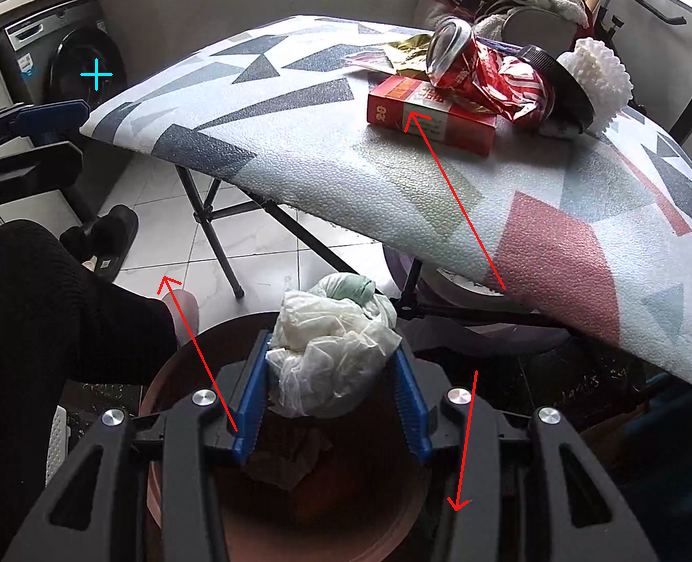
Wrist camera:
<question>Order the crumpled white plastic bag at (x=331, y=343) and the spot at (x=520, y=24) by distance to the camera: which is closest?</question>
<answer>The crumpled white plastic bag at (x=331, y=343)</answer>
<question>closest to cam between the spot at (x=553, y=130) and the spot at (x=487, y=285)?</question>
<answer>The spot at (x=487, y=285)</answer>
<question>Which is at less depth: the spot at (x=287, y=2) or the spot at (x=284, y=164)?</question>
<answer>The spot at (x=284, y=164)</answer>
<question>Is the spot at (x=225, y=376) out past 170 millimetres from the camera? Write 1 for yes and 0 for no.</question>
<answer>0</answer>
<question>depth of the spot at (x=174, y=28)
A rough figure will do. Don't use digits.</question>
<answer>Eight hundred fifty-eight millimetres</answer>
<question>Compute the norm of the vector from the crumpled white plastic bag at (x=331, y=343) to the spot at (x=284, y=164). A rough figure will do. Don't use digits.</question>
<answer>One hundred twenty-three millimetres</answer>
